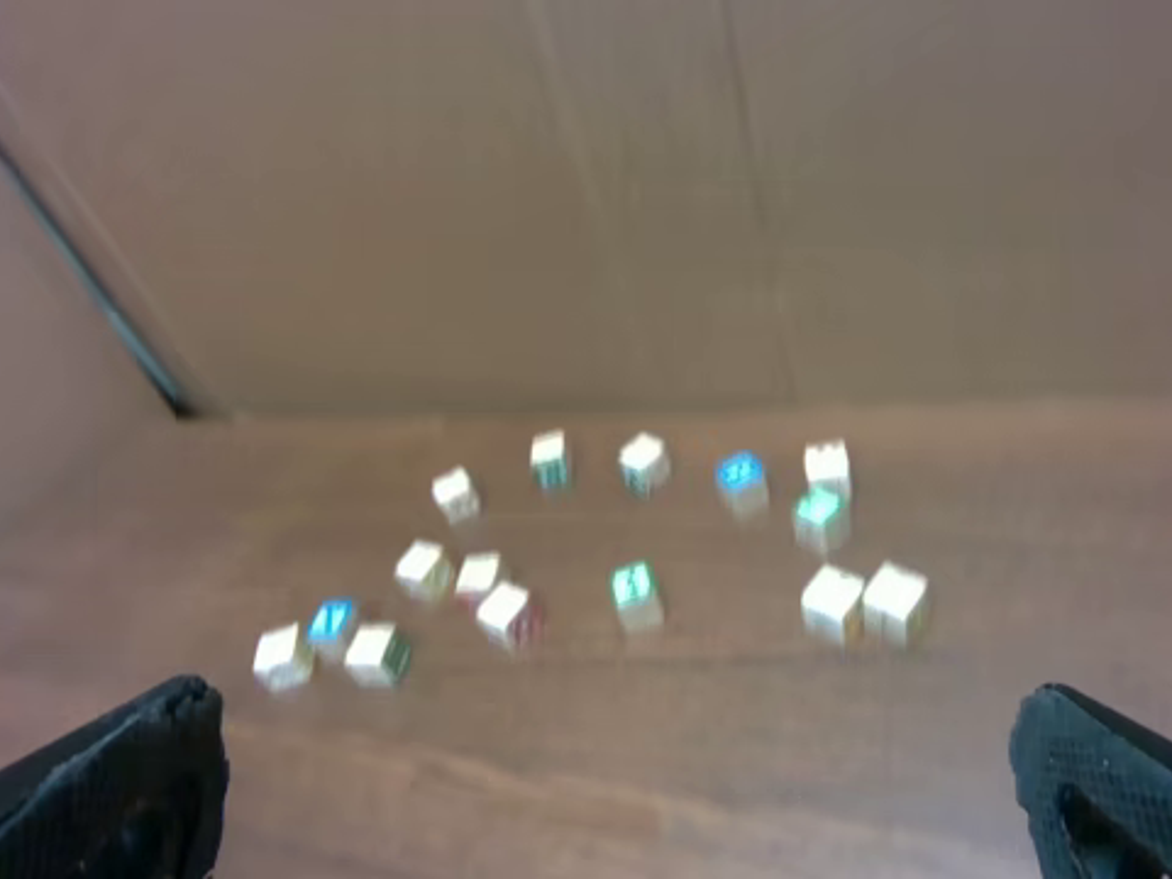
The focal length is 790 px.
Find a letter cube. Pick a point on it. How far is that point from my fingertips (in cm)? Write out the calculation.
Where the fingertips would meet: pixel (635, 726), depth: about 9.5 cm
Letter cube: pixel (636, 596), depth: about 53.9 cm
Ahead = object depth - fingertip depth = 53.9 - 9.5 = 44.4 cm
Right of the fingertips: about -0.1 cm
Down from the fingertips: about 7.5 cm
Straight-line distance = sqrt(ahead^2 + right^2 + down^2) = sqrt(44.4^2 + (-0.1)^2 + 7.5^2) = 45.0 cm
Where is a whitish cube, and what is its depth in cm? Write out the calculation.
Pixel: (284, 655)
Edge pixels: (272, 630), (291, 688)
Span in the image = sqrt((291 - 272)^2 + (688 - 630)^2) = 61 px
True span: about 4.6 cm
Depth = focal length * true span / span in the image = 790 * 4.6 / 61 = 59.6 cm
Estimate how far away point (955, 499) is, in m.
0.570
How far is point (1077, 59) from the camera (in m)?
0.481
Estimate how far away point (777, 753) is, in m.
0.455
